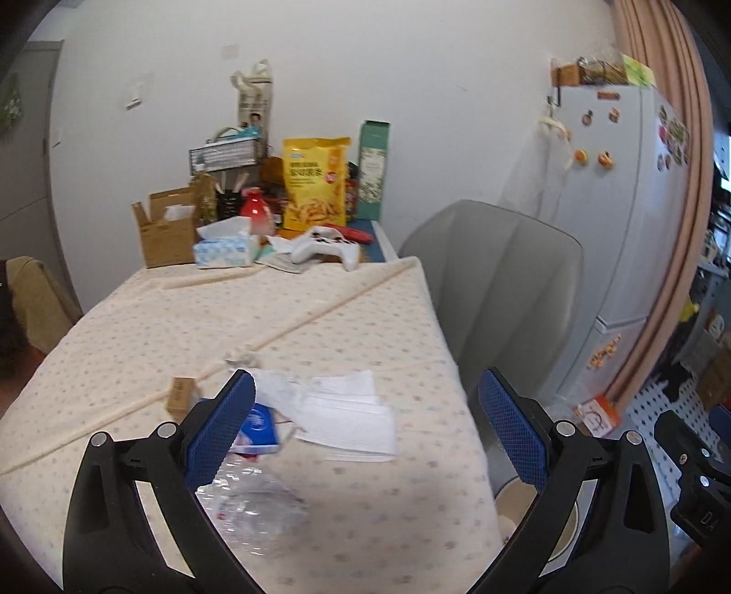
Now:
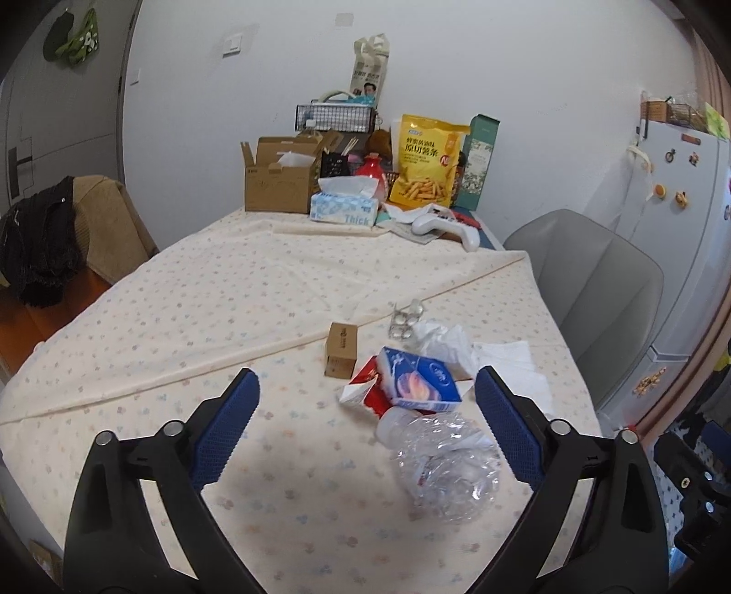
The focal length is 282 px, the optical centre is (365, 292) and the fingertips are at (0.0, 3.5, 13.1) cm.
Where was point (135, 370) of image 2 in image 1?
[59, 430]
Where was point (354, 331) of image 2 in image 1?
[191, 383]
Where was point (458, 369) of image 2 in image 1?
[277, 412]
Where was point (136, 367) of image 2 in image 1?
[60, 427]
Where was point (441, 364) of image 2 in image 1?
[261, 409]
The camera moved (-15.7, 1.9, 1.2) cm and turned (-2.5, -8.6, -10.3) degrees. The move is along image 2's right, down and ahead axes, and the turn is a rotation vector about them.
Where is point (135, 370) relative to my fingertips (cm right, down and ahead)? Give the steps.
Match in image 1: (59, 430)
Lens distortion: too large to triangulate
Estimated depth ≈ 20.5 cm
Right of the camera ≈ -23.1 cm
Down from the camera ≈ 7.8 cm
Offset = (right, down, depth) − fingertips = (-23.1, 7.8, 20.5) − (0.0, 3.5, 13.1) = (-23.1, 4.3, 7.4) cm
Is that point where the fingertips would close? no
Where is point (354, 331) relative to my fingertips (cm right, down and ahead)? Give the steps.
Match in image 1: (191, 383)
Lens distortion: too large to triangulate
Estimated depth ≈ 27.2 cm
Right of the camera = (x − centre x) × depth / focal length = (354 − 365) × 27.2 / 282 = -1.1 cm
Down from the camera = (y − centre y) × depth / focal length = (331 − 292) × 27.2 / 282 = 3.8 cm
Offset = (right, down, depth) − fingertips = (-1.1, 3.8, 27.2) − (0.0, 3.5, 13.1) = (-1.1, 0.3, 14.1) cm
Is that point where the fingertips would close? no
